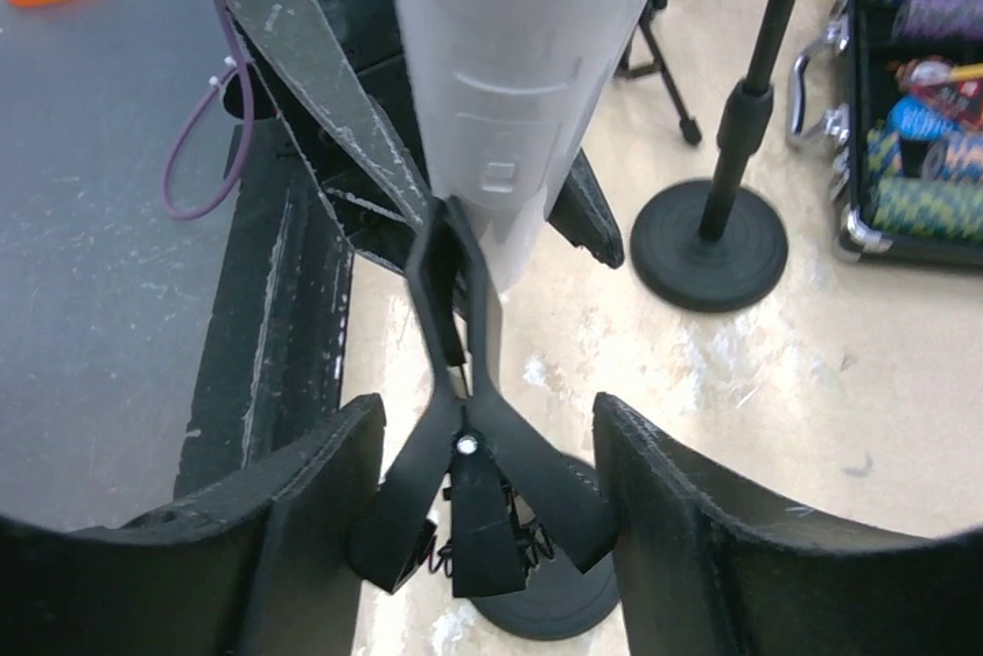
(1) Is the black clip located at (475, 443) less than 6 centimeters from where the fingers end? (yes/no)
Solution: yes
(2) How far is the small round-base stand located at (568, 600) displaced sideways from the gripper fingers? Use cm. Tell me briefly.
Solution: Best guess: 4.5 centimeters right.
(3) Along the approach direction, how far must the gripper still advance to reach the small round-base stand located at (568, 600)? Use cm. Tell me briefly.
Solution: Approximately 4.0 centimeters.
